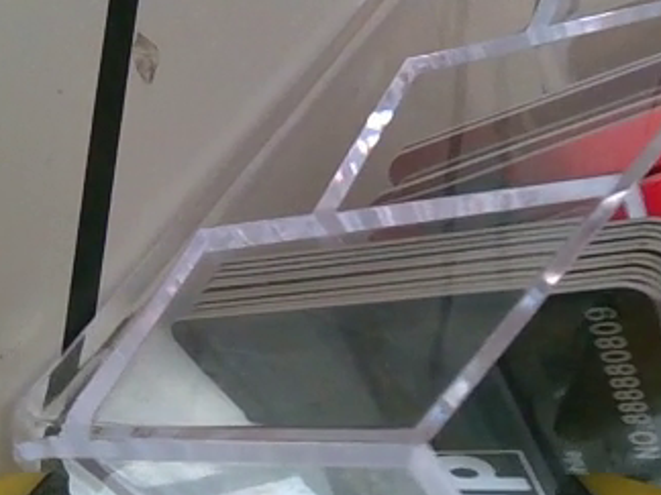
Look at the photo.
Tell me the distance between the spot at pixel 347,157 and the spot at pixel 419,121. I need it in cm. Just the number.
1.2
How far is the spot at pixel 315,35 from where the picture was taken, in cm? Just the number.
11.7
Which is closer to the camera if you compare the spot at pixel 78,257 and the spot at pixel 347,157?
spot at pixel 78,257
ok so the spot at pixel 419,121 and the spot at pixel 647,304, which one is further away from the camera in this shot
spot at pixel 419,121
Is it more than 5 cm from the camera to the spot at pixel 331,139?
Yes
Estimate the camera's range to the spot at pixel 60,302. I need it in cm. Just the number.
9.3
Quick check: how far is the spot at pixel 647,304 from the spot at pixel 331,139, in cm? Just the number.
5.5
